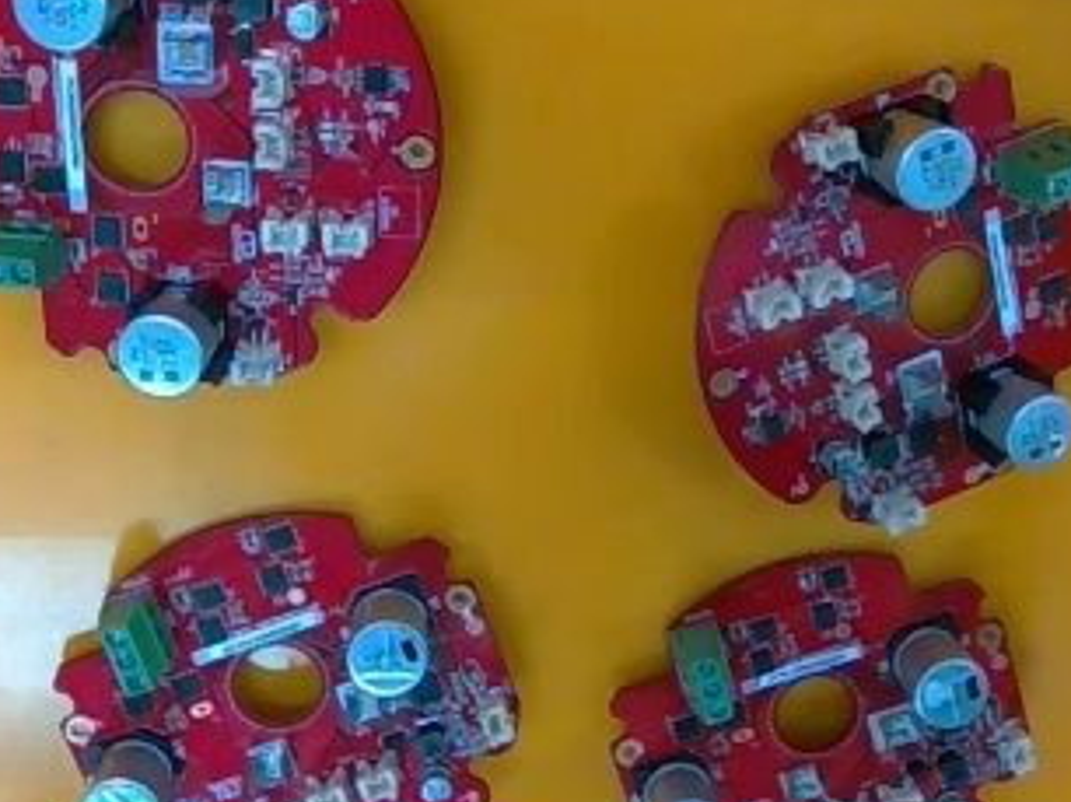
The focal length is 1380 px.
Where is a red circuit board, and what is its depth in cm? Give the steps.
Position in the image: (778, 404)
Opposite edges: (755, 479), (1033, 123)
Size in the image = sqrt((1033 - 755)**2 + (479 - 123)**2) = 452 px
Actual size ~ 8.8 cm
Distance from the camera = focal length * actual size / size in the image = 1380 * 8.8 / 452 = 26.9 cm
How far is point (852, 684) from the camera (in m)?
0.30
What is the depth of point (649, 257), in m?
0.27
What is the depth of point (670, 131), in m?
0.26
